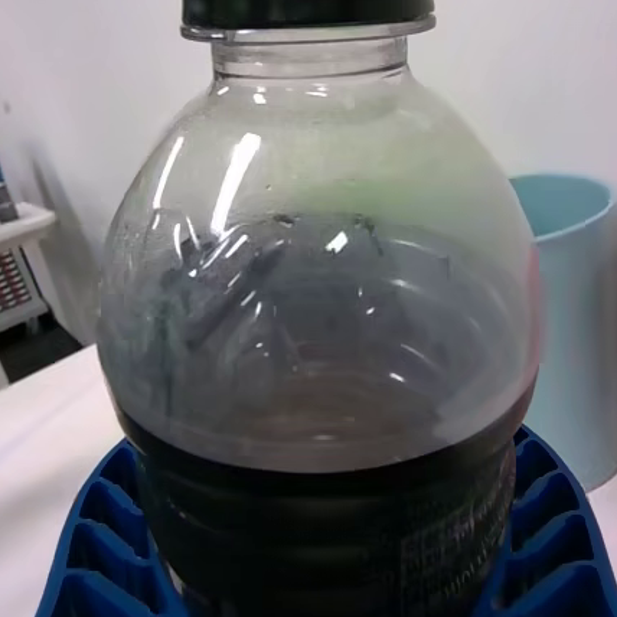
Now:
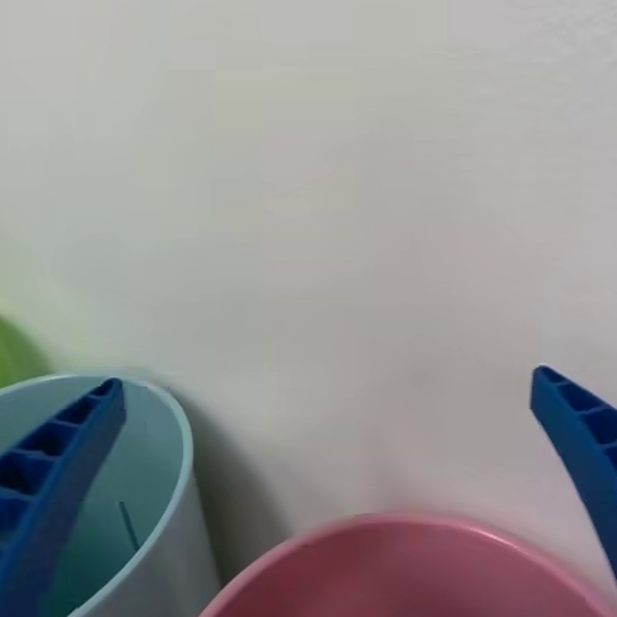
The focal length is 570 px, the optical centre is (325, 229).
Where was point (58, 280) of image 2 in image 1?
[477, 125]
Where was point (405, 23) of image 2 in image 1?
out of view
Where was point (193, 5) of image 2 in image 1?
out of view
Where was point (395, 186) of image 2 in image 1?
out of view
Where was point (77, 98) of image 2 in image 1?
out of view
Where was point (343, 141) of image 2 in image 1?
out of view
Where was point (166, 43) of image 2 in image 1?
out of view
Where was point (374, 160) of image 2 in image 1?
out of view
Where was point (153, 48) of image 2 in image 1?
out of view
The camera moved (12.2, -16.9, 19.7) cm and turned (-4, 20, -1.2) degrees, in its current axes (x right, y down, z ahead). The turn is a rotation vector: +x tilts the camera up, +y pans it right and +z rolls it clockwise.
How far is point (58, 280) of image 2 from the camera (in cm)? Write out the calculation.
Match in image 1: (477, 125)
Lens distortion: small
With the camera's turn undone = (477, 125) rotated by (4, -20, 1.2) degrees = (278, 88)
Shift in x = 278 - 58 = 220 px
Pixels from centre = 278 - 325 = -47 px
Depth = (focal length · move right - pixels from centre · move ahead) / shift = (570 · 12.2 - (-47) · 19.7) / 220 = (6954 - (-925.9)) / 220 = 7879.9 / 220 = 35.8 cm
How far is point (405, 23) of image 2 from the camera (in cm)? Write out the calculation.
Match in image 1: out of view, so can't triangulate
Depth by eye ≈ 17.3 cm
